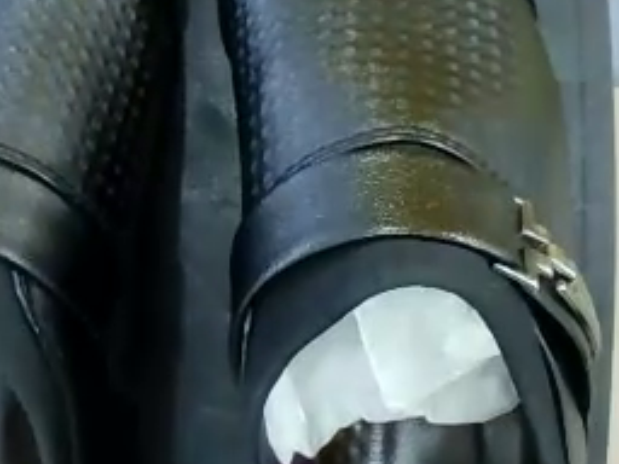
- At what distance from the camera does the spot at [392, 225] appear? Answer in millimeters. Reply in plain English.
- About 160 mm from the camera.
- How far is the spot at [436, 85] from where the picture was taken? Answer in millimeters. Reply in plain English.
- Somewhere near 188 mm.
- Say the depth of the buckled shoe at [402, 194]. Answer in millimeters. Reply in plain English.
- The camera is 165 mm from the buckled shoe at [402, 194].
